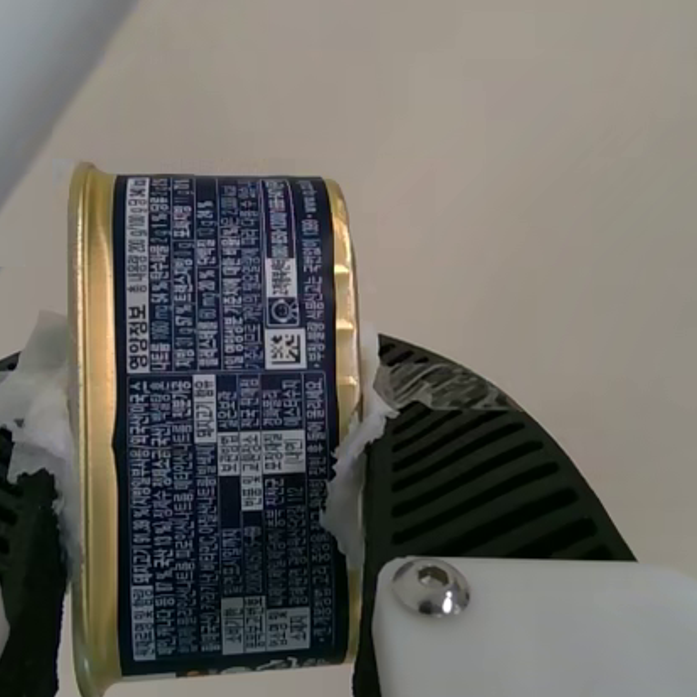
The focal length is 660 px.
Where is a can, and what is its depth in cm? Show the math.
Pixel: (218, 390)
Edge pixels: (213, 178), (218, 671)
Size in pixels = sqrt((218 - 213)^2 + (671 - 178)^2) = 493 px
True size: about 7.7 cm
Distance from the camera = focal length * true size / size in pixels = 660 * 7.7 / 493 = 10.3 cm
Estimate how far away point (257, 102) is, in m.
0.415
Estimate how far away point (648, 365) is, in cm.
33.6
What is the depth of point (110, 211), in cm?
10.2
